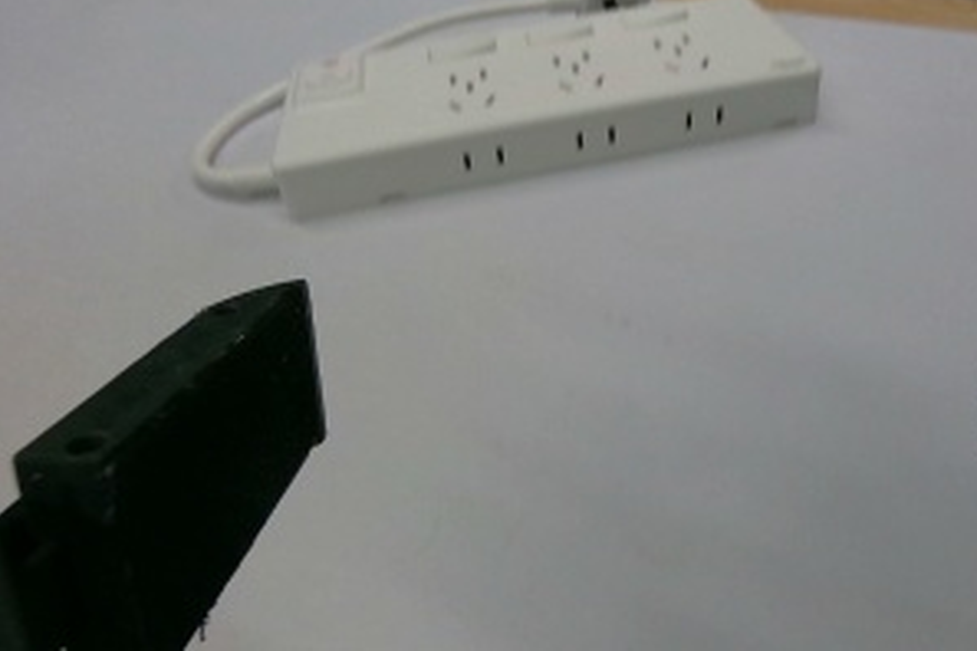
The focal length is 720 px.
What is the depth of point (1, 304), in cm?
25.0
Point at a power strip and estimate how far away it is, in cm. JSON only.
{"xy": [458, 113], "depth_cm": 27.4}
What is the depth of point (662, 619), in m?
0.153
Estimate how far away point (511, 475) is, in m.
0.183
